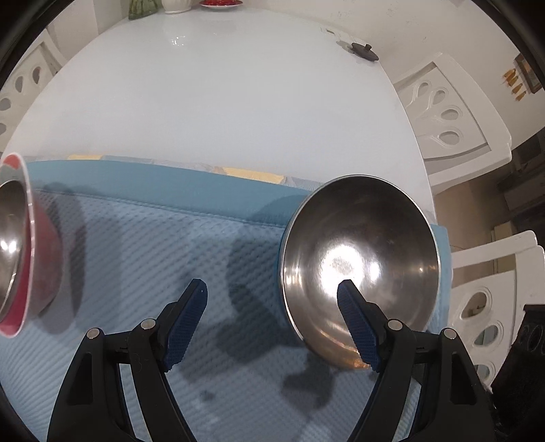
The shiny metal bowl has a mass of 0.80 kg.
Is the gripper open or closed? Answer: Open
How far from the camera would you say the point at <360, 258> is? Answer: 14.4 cm.
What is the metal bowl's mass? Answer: The metal bowl's mass is 0.80 kg.
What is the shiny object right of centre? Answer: A metal bowl
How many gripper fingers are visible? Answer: There are two gripper fingers visible.
